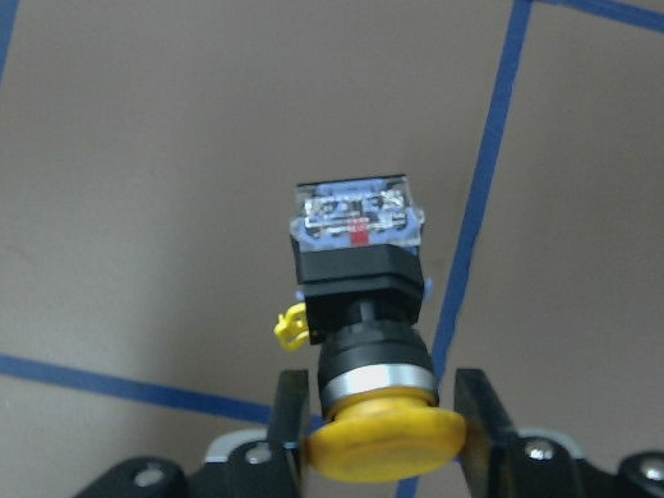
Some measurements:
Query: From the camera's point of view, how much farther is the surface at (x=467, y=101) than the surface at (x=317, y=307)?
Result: 14.1 centimeters more distance.
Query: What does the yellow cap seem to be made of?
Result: It seems to be made of plastic.
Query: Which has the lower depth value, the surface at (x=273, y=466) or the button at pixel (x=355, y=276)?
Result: I'd say the surface at (x=273, y=466).
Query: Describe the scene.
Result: A black gripper holds a push-button switch by its round yellow cap, with a black body and a clear and bluish block at the far end. A small yellow tab sticks out from the side of the switch. Below is a plain grayish-beige surface marked with crossing blue lines.
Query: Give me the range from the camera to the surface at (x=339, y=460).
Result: It's about 13.1 centimeters away.
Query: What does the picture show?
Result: It shows a robot-style gripper grasping a yellow-capped push-button switch above a grayish surface with blue lines.
